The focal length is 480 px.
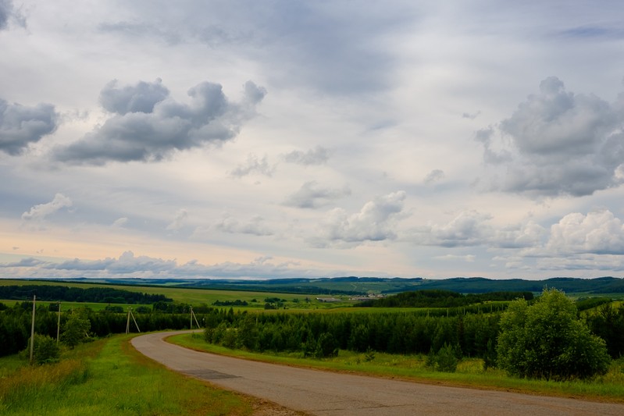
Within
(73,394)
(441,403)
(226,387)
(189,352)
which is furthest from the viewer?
(189,352)

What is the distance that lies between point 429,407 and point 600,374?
15.5 meters

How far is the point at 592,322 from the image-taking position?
235 feet

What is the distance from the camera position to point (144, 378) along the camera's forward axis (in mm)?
25641

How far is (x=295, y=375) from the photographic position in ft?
90.9

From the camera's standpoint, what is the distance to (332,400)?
58.0 ft

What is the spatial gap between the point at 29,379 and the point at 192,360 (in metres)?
20.1

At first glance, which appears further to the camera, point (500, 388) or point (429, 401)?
point (500, 388)

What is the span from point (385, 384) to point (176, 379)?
10773 millimetres

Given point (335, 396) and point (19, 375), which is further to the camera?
point (19, 375)

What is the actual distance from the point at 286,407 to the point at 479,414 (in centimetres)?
646

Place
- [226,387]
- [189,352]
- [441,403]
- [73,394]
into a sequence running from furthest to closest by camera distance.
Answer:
[189,352] → [226,387] → [73,394] → [441,403]

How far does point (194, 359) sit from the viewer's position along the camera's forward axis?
42.3 metres

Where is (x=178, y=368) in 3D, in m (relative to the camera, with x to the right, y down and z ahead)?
(-9.27, 11.17, 33.41)

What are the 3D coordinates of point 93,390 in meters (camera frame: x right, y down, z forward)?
(-9.49, 7.93, 20.89)

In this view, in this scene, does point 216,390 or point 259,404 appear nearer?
point 259,404

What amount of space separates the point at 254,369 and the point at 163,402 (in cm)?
1559

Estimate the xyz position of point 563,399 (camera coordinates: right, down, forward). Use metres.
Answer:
(8.71, 6.62, 16.66)

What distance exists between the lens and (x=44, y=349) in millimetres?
54281

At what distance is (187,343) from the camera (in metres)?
70.1

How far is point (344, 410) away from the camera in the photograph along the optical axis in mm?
15508

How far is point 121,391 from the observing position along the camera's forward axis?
66.6 feet

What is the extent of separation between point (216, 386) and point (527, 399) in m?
13.6
